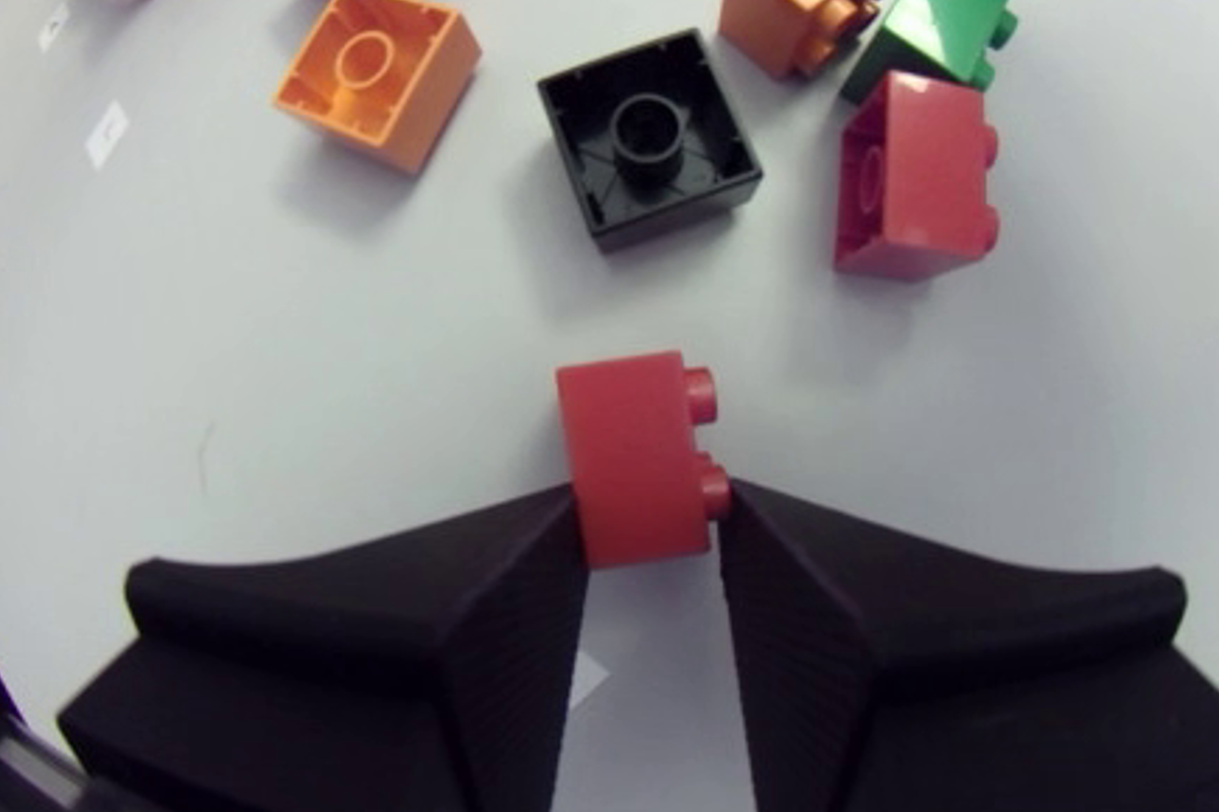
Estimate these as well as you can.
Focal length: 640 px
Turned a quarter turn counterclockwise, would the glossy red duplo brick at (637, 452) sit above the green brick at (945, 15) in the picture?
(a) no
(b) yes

a

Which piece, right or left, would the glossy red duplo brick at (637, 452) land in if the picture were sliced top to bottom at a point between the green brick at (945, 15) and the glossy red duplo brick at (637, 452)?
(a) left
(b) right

a

